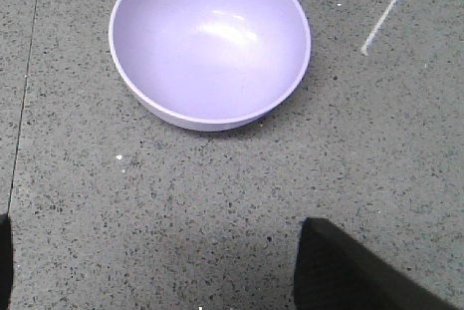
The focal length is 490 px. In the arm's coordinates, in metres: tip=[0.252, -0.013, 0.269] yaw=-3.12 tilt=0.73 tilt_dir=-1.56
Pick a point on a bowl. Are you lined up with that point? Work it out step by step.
Bowl: pixel (209, 34)
Where the gripper would land, going straight down: (147, 291)
Gap right in the picture: about 0.043 m
Gap up in the picture: about 0.186 m
Picture right, in the arm's axes = (cos(yaw), sin(yaw)) = (cos(-3.12), sin(-3.12)) = (-1.000, -0.022)
Picture up, in the arm's axes = (-sin(yaw), cos(yaw)) = (0.022, -1.000)
Move = gap right * picture right + gap up * picture up = 0.043 * (-1.000, -0.022) + 0.186 * (0.022, -1.000) = (-0.039, -0.187) m
Goal = tip + move = (0.252, -0.013) + (-0.039, -0.187) = (0.213, -0.200) m
Length of the move = sqrt((-0.039)^2 + (-0.187)^2) = 0.191 m
Lined up (within 0.02 m)? 0.191 >= 0.02, so no
